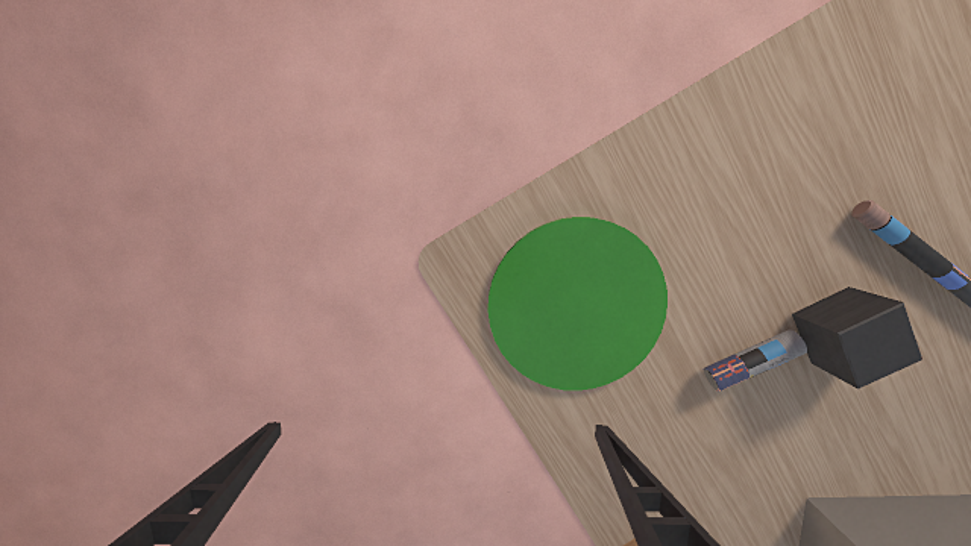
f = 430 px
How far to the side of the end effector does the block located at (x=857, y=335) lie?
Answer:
Around 194 mm to the right.
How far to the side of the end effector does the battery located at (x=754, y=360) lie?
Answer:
Around 159 mm to the right.
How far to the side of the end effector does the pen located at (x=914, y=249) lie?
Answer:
Around 236 mm to the right.
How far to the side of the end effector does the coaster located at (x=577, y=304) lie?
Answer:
Around 66 mm to the right.
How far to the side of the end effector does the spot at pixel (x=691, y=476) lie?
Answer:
Around 139 mm to the right.
